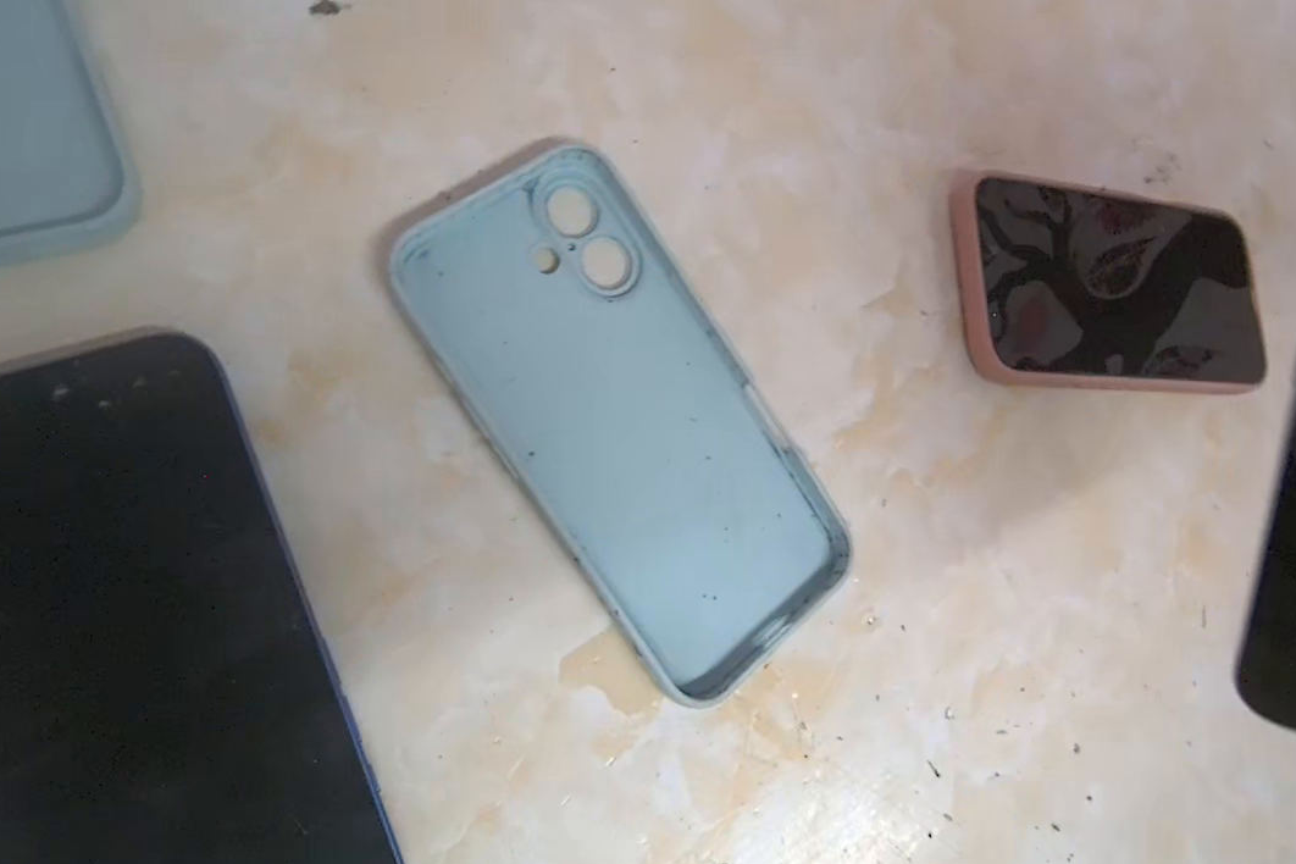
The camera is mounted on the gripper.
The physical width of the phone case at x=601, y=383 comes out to 7.6cm.
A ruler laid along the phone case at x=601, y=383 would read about 15.3cm.
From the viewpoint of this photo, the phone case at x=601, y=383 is 24.3cm away.
